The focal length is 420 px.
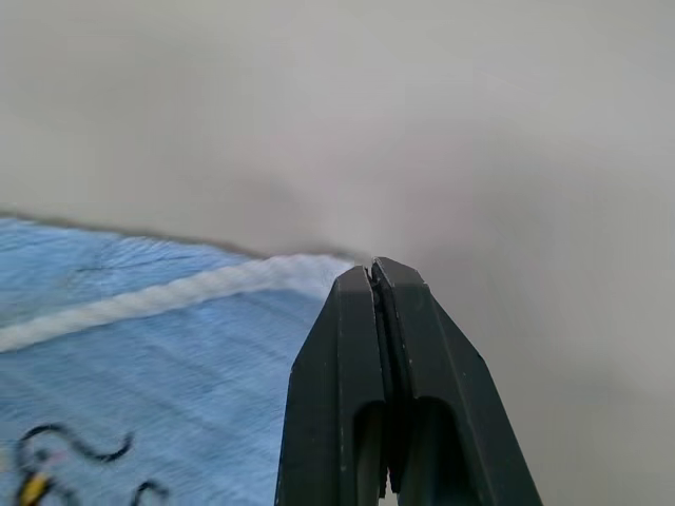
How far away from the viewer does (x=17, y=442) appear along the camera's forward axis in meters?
0.120

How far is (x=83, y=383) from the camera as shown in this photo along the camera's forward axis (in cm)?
12.5

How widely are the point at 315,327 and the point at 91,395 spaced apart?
93 millimetres

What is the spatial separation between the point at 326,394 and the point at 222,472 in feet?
0.251

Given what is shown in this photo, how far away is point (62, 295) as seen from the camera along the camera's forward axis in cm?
13.0

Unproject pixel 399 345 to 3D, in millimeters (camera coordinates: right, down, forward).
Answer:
(11, 15, 66)

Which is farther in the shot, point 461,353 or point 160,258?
point 160,258

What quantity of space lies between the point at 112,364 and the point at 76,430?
0.069 ft

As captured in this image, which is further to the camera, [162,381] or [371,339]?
[162,381]

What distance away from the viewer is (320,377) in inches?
2.46

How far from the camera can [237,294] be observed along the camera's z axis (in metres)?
0.129

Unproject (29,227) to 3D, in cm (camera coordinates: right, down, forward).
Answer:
(-10.4, -0.9, 14.1)

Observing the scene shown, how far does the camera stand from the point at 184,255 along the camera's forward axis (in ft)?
0.441

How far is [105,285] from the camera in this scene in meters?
0.131

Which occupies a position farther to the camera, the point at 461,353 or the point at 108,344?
the point at 108,344

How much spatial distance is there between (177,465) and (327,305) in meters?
0.079

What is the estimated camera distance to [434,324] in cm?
6.8

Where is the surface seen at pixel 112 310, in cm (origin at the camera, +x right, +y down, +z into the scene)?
(-6.8, 1.8, 12.8)

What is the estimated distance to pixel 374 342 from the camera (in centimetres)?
6.6

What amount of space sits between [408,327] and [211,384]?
79mm

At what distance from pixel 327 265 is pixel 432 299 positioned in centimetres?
6.1
